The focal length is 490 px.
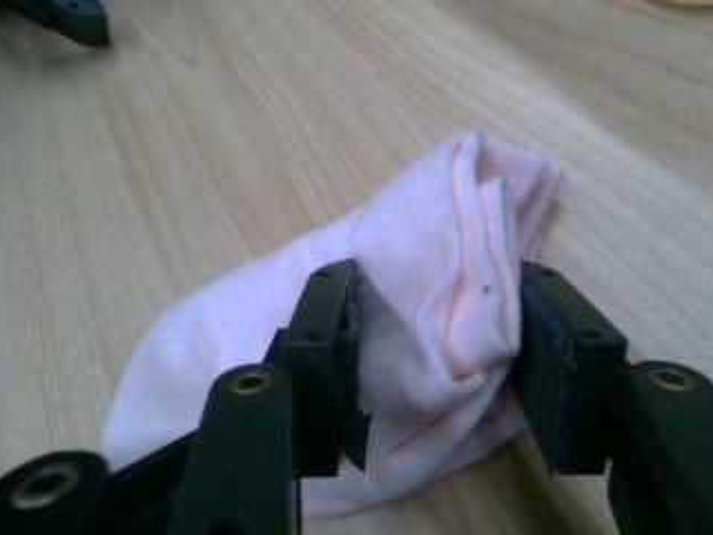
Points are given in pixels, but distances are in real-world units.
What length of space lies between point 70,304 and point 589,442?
159 mm

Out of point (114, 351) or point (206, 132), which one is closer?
point (114, 351)

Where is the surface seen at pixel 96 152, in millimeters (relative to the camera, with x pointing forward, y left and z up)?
(197, 102, 45)

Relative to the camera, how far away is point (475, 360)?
3.17 inches

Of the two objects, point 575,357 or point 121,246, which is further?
point 121,246

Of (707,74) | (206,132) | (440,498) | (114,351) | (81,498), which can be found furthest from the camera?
(206,132)

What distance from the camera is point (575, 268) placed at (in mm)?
112

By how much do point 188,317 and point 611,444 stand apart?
9.8 cm

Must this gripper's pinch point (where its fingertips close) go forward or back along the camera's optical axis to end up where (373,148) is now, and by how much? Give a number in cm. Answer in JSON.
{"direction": "forward", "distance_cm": 3.8}

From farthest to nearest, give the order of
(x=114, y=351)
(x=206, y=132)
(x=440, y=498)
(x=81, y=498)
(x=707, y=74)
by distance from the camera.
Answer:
(x=206, y=132) > (x=114, y=351) > (x=707, y=74) > (x=440, y=498) > (x=81, y=498)

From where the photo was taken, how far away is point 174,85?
20.0 centimetres

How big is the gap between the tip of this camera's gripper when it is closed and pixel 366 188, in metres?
0.046

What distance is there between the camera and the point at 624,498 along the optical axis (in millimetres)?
62

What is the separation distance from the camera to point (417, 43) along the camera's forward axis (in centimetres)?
16.4

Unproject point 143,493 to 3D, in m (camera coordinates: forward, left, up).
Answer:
(0.061, 0.026, -0.028)

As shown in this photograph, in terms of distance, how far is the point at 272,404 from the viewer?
0.062 m

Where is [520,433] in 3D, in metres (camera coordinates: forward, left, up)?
(0.089, -0.031, -0.031)

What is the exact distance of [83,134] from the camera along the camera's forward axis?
0.206 meters

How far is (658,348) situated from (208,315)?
0.103 metres

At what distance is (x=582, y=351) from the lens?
0.063 meters

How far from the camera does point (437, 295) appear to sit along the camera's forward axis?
0.285 ft

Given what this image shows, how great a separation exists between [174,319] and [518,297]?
0.086m

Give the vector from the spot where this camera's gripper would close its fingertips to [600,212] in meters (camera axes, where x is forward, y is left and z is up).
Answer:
(0.004, -0.044, 0.020)

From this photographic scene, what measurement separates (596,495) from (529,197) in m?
0.061

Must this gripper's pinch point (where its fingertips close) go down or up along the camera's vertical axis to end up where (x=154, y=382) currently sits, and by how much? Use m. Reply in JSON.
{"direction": "down", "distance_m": 0.021}

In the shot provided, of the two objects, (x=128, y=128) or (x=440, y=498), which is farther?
(x=128, y=128)

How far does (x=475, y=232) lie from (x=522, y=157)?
0.025m
